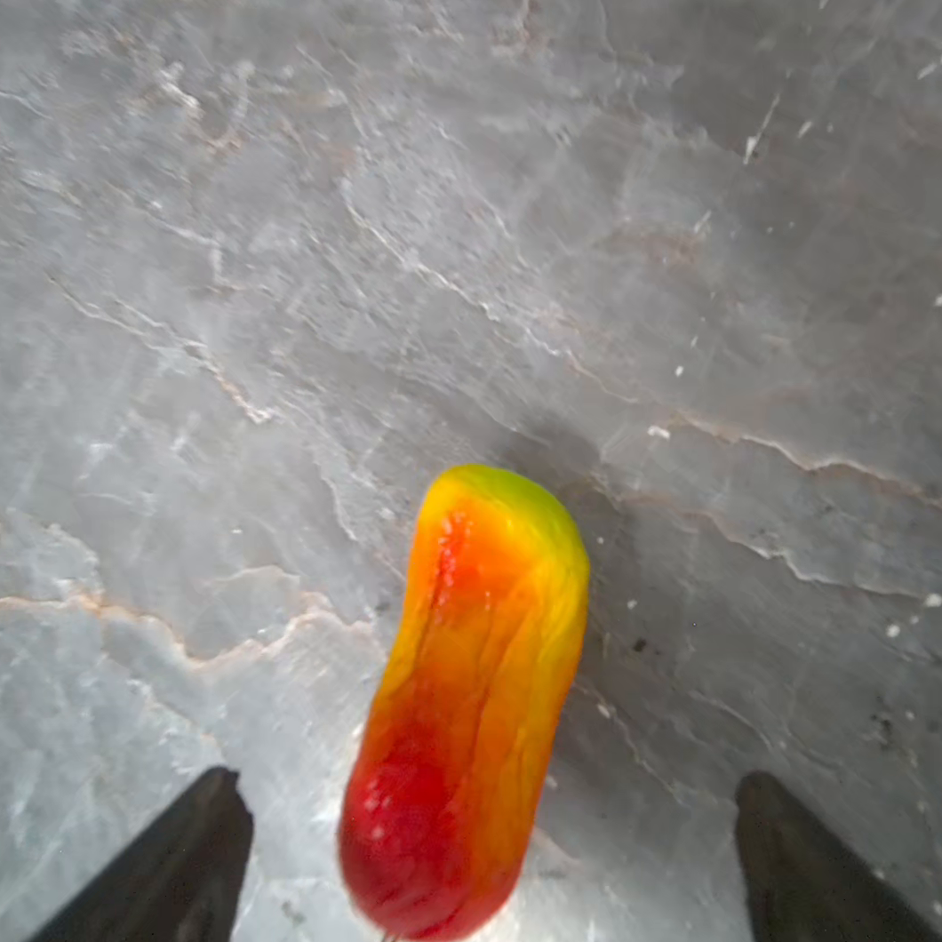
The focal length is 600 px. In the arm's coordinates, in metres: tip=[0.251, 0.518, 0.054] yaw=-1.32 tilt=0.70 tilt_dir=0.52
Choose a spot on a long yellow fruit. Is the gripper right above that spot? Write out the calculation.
Long yellow fruit: pixel (441, 802)
Spot straight below the gripper: (506, 776)
Gap right in the image ~ -0.011 m
Gap up in the image ~ -0.003 m
Image right, in the arm's axes = (cos(yaw), sin(yaw)) = (cos(-1.32), sin(-1.32)) = (0.248, -0.969)
Image up, in the arm's axes = (-sin(yaw), cos(yaw)) = (0.969, 0.248)
Move = gap right * image right + gap up * image up = -0.011 * (0.248, -0.969) + (-0.003) * (0.969, 0.248) = (-0.006, 0.010) m
Goal = tip + move = (0.251, 0.518) + (-0.006, 0.010) = (0.245, 0.528) m
Distance to move = sqrt((-0.006)**2 + 0.010**2) = 0.012 m
Lined up (within 0.02 m)? 0.012 < 0.02, so yes
